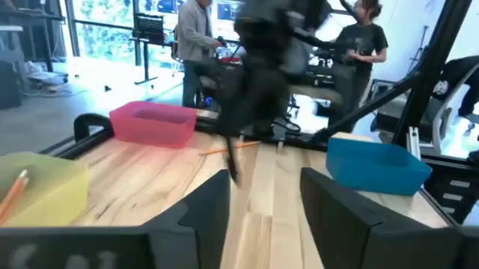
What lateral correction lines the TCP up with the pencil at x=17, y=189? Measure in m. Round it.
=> 0.33 m to the left, approximately.
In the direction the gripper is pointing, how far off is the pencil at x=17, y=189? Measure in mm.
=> Roughly 199 mm ahead of the tips.
